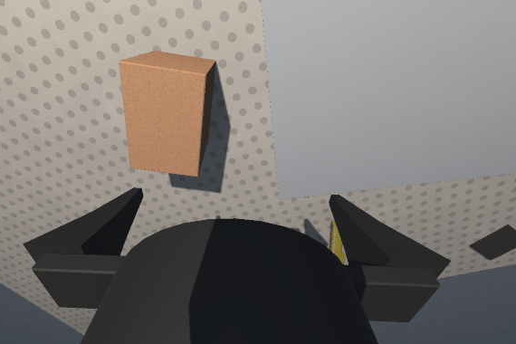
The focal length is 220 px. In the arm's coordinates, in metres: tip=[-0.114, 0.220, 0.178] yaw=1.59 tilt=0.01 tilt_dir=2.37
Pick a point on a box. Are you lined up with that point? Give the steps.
Box: pixel (167, 110)
Where the gripper would land: (237, 106)
Offset right in the image ≈ -0.053 m
Offset up in the image ≈ 0.020 m
Image right, in the arm's axes = (cos(yaw), sin(yaw)) = (cos(1.59), sin(1.59)) = (-0.019, 1.000)
Image up, in the arm's axes = (-sin(yaw), cos(yaw)) = (-1.000, -0.019)
Move = offset right · image right + offset up · image up = -0.053 · (-0.019, 1.000) + 0.020 · (-1.000, -0.019) = (-0.019, -0.053) m
New position = tip + move = (-0.114, 0.220) + (-0.019, -0.053) = (-0.133, 0.167) m
Distance to move = √((-0.019)² + (-0.053)²) = 0.056 m
Lined up (within 0.02 m)? 0.056 ≥ 0.02, so no
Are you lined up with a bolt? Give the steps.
Bolt: pixel (337, 243)
Where the gripper would land: (237, 106)
Offset right in the image ≈ 0.148 m
Offset up in the image ≈ -0.190 m
Image right, in the arm's axes = (cos(yaw), sin(yaw)) = (cos(1.59), sin(1.59)) = (-0.019, 1.000)
Image up, in the arm's axes = (-sin(yaw), cos(yaw)) = (-1.000, -0.019)
Move = offset right · image right + offset up · image up = 0.148 · (-0.019, 1.000) + (-0.190) · (-1.000, -0.019) = (0.187, 0.152) m
New position = tip + move = (-0.114, 0.220) + (0.187, 0.152) = (0.073, 0.372) m
Distance to move = √(0.187² + 0.152²) = 0.241 m
Lined up (within 0.02 m)? 0.241 ≥ 0.02, so no
